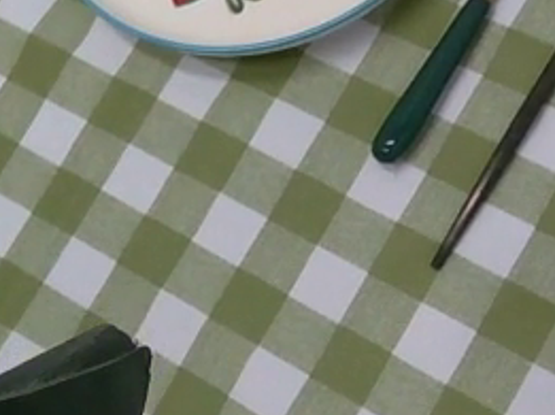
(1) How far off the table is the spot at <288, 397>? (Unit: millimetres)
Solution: 0 mm.
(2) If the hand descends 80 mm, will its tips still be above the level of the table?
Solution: Yes.
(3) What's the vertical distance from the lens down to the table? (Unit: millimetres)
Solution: 330 mm.
